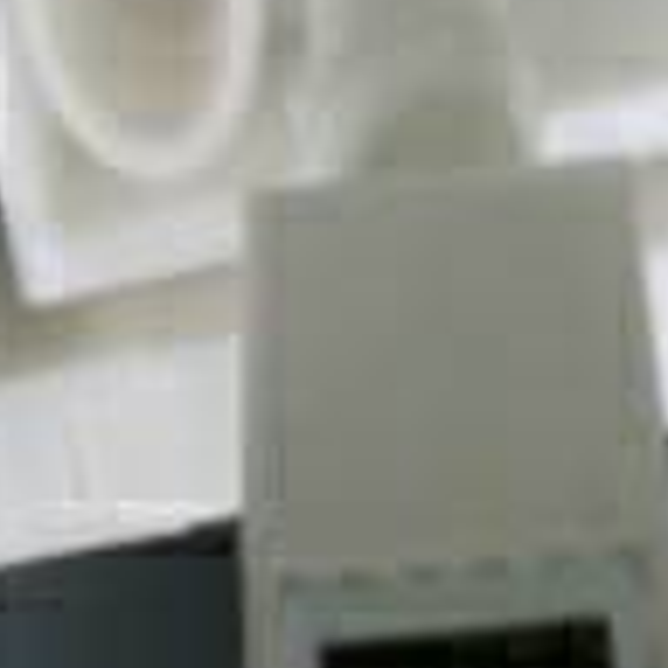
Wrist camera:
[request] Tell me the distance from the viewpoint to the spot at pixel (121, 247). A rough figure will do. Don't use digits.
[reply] Seventeen centimetres.
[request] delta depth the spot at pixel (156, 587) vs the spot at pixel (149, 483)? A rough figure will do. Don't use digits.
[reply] Four centimetres.
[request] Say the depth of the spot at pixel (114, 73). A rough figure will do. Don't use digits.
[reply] Seventeen centimetres.
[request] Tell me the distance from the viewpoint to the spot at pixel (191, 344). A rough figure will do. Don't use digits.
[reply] Seventeen centimetres.
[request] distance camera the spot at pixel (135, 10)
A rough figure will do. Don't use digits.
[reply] Seventeen centimetres.
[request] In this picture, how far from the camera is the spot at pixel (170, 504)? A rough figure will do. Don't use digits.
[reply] Eighteen centimetres.
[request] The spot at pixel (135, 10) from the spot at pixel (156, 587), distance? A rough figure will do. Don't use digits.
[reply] Eight centimetres.
